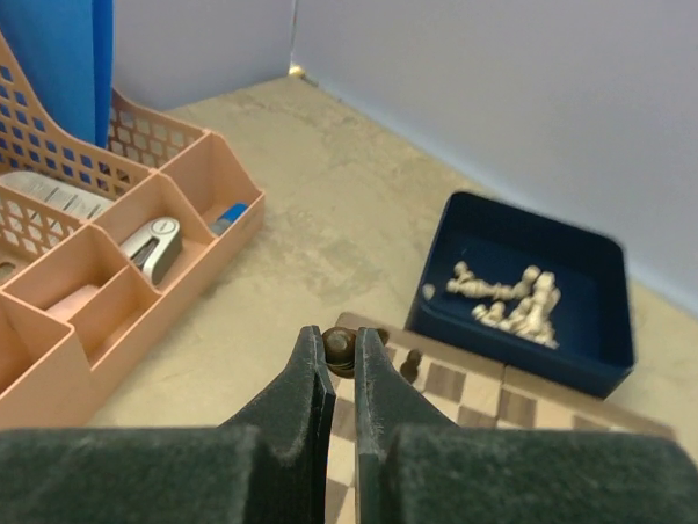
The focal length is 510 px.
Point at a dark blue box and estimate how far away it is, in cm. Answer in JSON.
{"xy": [495, 237], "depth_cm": 55.0}
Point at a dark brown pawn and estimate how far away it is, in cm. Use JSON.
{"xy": [417, 356], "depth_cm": 38.1}
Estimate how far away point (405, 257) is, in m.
0.531
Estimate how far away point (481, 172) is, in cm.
66.2
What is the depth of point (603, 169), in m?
0.564
